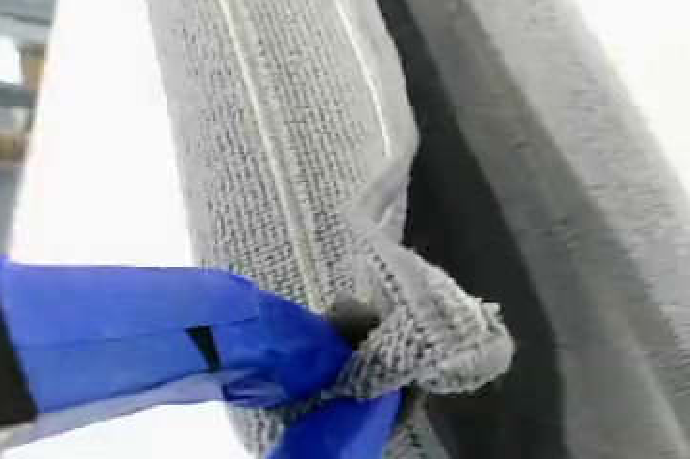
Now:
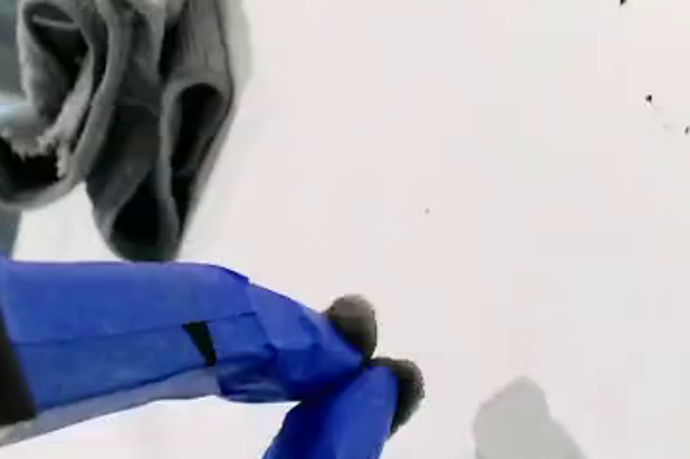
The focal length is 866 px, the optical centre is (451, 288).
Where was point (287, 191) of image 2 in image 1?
out of view
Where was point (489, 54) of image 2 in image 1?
out of view
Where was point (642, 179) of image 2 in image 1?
out of view
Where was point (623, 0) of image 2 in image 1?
out of view
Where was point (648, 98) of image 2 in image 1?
out of view
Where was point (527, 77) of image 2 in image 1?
out of view
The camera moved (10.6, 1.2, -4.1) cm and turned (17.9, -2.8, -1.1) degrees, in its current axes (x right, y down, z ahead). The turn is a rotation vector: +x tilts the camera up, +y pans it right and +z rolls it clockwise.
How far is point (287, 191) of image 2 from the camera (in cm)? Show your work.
In image 1: out of view, so can't triangulate
Depth by eye: about 23.9 cm
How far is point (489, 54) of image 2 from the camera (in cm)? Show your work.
In image 1: out of view, so can't triangulate
Depth by eye: about 17.2 cm
